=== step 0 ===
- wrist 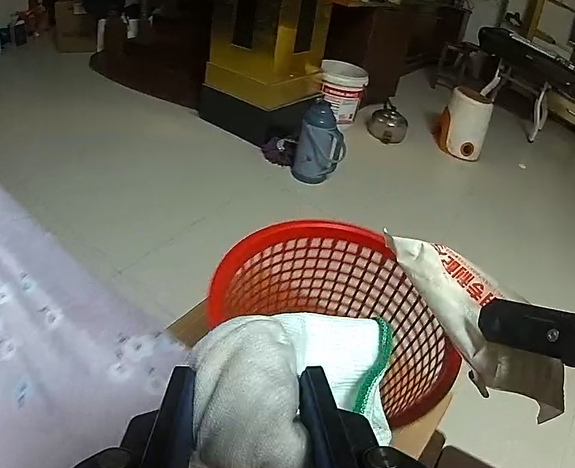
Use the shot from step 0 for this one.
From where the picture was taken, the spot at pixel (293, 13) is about 176.3 cm away.
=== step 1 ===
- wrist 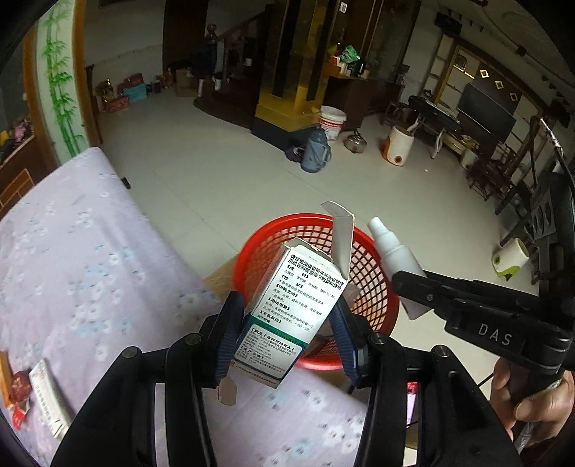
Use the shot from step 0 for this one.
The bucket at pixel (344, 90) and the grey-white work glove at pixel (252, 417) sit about 231.4 cm from each other.
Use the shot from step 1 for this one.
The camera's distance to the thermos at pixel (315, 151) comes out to 157.2 cm.
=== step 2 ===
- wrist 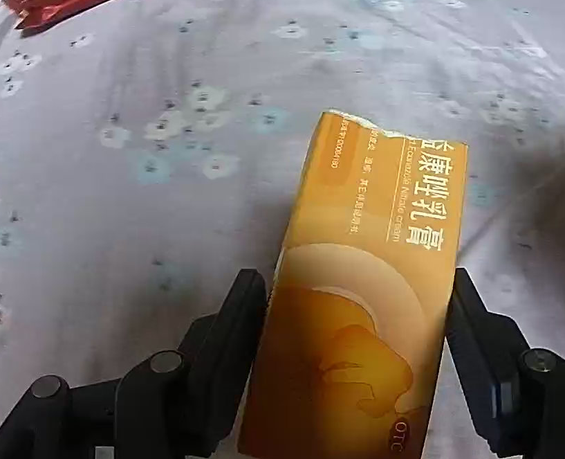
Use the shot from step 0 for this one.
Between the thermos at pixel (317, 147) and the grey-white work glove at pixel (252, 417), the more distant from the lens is the thermos.
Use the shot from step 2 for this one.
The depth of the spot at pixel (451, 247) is 10.6 cm.
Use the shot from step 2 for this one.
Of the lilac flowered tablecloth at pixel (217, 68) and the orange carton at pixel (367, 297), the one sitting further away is the lilac flowered tablecloth.
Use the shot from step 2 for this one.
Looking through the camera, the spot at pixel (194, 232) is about 21.9 cm away.
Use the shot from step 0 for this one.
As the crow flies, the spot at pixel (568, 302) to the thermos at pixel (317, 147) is 135.5 cm.
